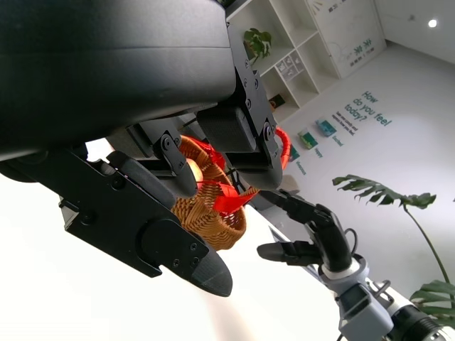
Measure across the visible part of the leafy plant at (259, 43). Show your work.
True size ≈ 37.6 cm
Edges: (254, 28), (264, 57)
Size in the image = √((264 - 254)² + (57 - 28)²) = 31 px
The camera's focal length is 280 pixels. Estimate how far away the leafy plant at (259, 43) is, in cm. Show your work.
Depth = focal length × true size / size in the image = 280 × 37.6 / 31 = 339.6 cm
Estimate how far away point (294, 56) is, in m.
3.701
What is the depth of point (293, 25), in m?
3.626
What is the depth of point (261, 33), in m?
3.635
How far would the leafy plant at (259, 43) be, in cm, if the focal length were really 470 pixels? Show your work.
Depth = focal length × true size / size in the image = 470 × 37.6 / 31 = 570.1 cm
